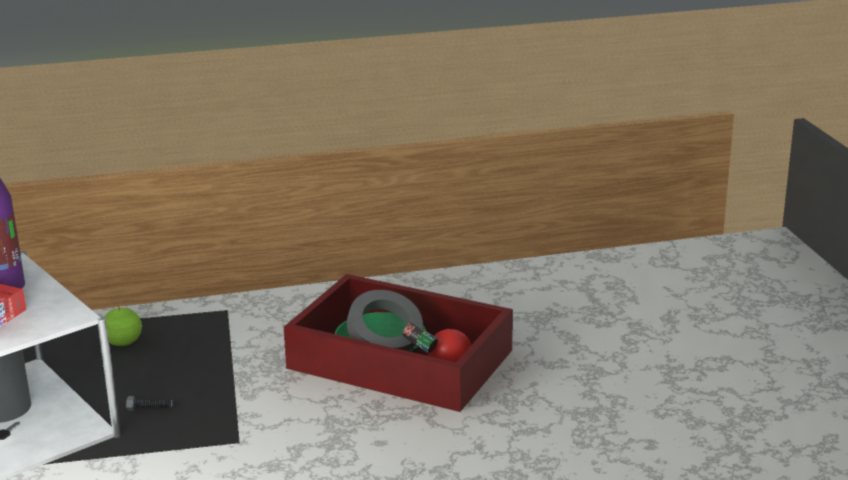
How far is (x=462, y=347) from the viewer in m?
2.01

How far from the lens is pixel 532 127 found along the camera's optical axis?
214.30 inches

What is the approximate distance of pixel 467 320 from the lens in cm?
211.0

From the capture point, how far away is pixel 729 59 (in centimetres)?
623.2

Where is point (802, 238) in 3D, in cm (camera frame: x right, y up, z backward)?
(70.5, 0.3, -245.7)

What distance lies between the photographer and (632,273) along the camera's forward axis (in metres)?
2.35

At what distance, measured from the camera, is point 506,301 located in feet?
7.42

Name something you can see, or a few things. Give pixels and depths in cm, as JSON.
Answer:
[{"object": "battery", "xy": [420, 337], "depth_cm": 199.5}]

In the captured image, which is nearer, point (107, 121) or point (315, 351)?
point (315, 351)

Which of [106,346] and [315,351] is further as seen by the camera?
[315,351]

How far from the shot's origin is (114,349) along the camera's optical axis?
2.13 meters

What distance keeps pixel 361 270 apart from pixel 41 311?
925 millimetres

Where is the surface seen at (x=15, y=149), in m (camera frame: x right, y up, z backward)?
(-1.642, 0.364, -5.305)

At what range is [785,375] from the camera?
2.03 meters

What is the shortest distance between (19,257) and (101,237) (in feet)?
2.04

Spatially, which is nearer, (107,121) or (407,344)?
(407,344)

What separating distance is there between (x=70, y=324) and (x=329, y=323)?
1.555 feet

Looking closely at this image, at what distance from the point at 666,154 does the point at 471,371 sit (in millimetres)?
954
